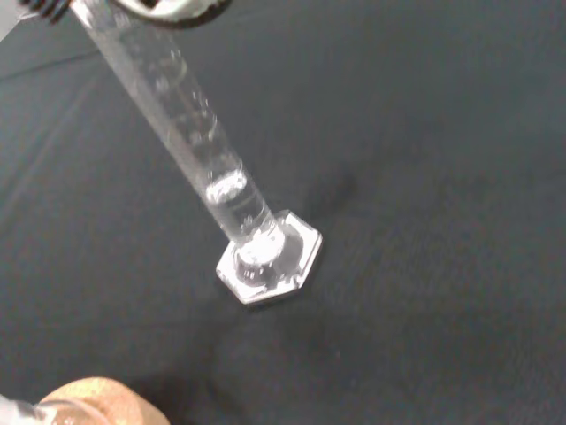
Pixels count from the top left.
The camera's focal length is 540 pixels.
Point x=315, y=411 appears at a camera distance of 0.240 meters.
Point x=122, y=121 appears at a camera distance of 0.478 meters.
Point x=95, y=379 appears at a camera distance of 0.257 meters.
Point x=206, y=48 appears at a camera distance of 0.516 meters.
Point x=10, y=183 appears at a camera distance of 0.475 meters.
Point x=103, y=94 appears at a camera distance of 0.527 meters.
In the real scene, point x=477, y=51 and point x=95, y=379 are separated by 0.311 meters, point to point.
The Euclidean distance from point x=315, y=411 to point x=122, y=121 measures 0.330 meters.
